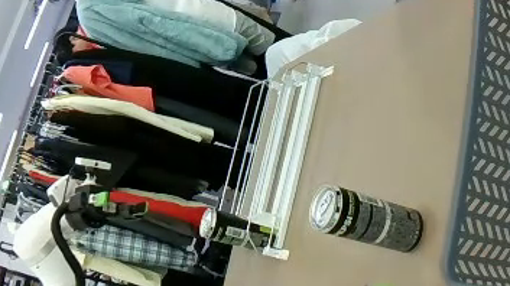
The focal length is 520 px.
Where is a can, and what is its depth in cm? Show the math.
Pixel: (344, 213)
Edges: (361, 240), (372, 197)
Span in the image = √((372 − 361)² + (240 − 197)²) = 44 px
Physical span ≈ 5.3 cm
Distance from the camera = focal length × physical span ÷ span in the image = 520 × 5.3 ÷ 44 = 62.6 cm
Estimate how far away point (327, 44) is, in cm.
104.6
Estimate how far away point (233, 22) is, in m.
2.24
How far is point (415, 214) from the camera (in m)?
0.62
